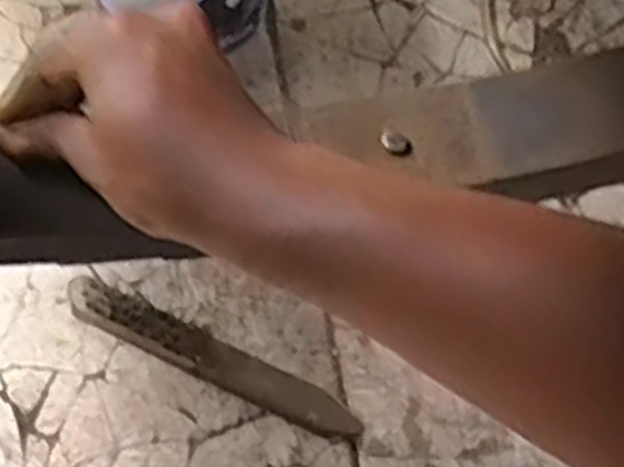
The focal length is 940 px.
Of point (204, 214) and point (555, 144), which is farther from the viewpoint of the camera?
point (555, 144)

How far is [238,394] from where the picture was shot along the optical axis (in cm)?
67.9

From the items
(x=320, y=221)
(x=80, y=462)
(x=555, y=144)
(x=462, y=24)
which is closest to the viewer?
(x=320, y=221)

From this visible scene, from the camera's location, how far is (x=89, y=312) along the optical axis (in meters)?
0.678

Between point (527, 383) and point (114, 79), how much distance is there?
191mm

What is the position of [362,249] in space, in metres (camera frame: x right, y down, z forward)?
(0.017, 0.006, 0.334)

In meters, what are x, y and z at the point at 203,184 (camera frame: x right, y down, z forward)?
(-0.041, -0.018, 0.351)

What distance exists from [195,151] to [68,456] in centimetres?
37.1

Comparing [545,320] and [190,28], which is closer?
[545,320]

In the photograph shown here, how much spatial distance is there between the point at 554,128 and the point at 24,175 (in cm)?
27.4

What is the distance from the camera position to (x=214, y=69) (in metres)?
0.372

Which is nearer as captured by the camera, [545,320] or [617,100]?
[545,320]

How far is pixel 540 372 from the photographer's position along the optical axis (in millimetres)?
305

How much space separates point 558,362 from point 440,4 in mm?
604

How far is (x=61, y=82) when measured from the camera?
1.281ft

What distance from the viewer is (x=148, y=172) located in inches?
14.01

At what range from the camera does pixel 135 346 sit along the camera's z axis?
2.241ft

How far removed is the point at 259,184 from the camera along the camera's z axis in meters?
0.348

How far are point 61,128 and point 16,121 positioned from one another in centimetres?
3.0

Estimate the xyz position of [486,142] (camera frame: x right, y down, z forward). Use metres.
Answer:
(0.090, -0.047, 0.506)

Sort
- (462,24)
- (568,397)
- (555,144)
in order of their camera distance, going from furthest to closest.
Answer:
(462,24) → (555,144) → (568,397)

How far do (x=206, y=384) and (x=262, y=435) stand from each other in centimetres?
5.5

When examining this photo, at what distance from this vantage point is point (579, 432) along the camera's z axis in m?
0.302
